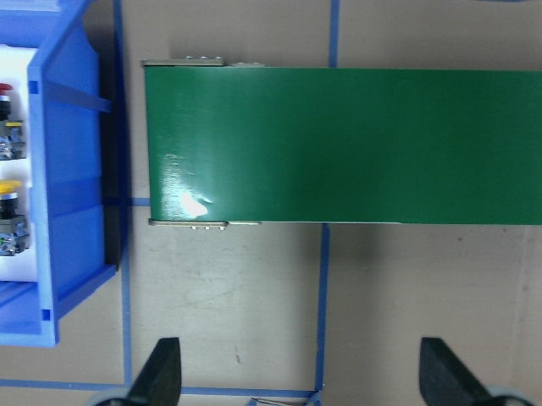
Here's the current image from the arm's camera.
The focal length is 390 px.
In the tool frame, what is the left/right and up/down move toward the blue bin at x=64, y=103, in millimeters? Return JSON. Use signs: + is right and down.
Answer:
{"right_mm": -201, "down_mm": -126}
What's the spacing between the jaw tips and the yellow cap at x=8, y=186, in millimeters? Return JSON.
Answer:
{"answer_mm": 384}
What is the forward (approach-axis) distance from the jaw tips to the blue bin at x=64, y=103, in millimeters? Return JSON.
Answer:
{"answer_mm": 205}
